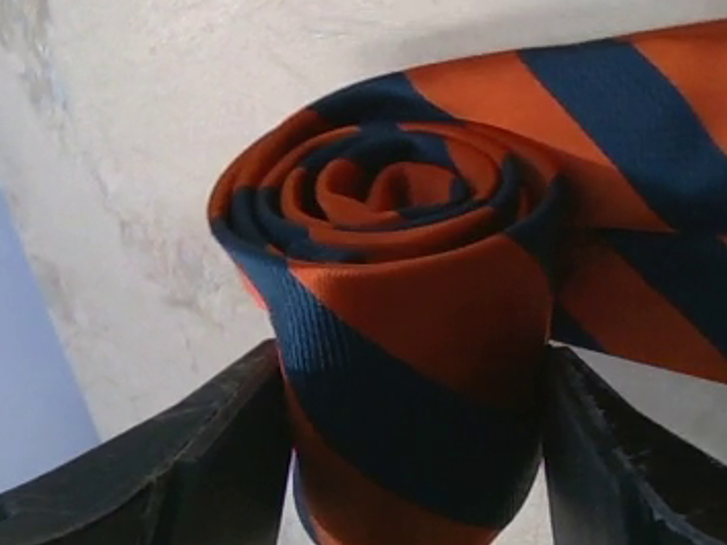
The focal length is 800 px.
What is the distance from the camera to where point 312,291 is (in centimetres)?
11.3

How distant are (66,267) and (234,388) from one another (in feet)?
1.148

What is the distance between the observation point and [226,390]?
12.1cm

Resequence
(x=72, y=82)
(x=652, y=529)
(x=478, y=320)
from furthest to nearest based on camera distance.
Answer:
(x=72, y=82), (x=478, y=320), (x=652, y=529)

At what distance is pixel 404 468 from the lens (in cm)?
12.5

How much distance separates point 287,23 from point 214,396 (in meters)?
0.121

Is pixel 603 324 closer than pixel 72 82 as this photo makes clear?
Yes

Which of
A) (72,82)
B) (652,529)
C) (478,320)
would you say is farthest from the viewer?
(72,82)

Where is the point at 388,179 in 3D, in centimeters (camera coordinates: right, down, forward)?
(0.5, -1.7, 14.3)

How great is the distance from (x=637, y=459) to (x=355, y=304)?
44 millimetres

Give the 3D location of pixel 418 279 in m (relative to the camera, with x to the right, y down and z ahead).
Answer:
(0.008, 0.001, 0.112)

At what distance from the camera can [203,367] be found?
0.349 metres

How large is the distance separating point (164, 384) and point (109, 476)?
0.314 meters

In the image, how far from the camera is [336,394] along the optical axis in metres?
0.121

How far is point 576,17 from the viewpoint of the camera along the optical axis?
139 millimetres

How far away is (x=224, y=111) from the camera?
0.820ft

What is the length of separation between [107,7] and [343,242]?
0.676 ft

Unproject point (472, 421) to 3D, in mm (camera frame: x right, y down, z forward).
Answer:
(17, 23, 124)

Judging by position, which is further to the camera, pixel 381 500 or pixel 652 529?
pixel 381 500

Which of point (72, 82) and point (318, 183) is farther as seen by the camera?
point (72, 82)

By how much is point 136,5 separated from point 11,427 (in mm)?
352

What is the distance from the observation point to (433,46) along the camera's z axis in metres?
0.169

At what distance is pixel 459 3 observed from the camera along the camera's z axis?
0.159 m
